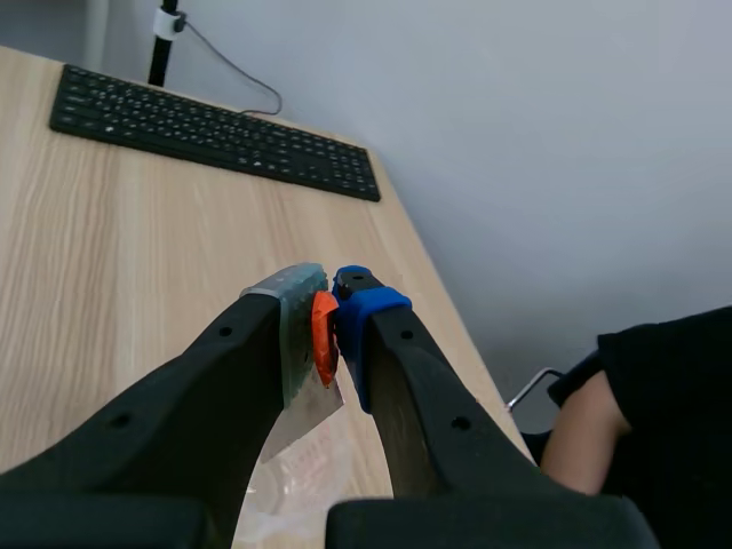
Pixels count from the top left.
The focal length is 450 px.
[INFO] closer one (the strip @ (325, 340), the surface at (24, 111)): The strip @ (325, 340).
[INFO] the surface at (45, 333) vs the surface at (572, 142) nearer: The surface at (45, 333).
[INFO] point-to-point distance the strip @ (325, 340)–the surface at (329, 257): 43.8cm.
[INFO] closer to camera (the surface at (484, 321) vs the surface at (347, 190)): The surface at (347, 190).
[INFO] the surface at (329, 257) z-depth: 54.8cm.
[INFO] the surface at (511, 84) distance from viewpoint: 65.7cm.
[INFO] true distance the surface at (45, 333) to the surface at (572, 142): 69.0cm.
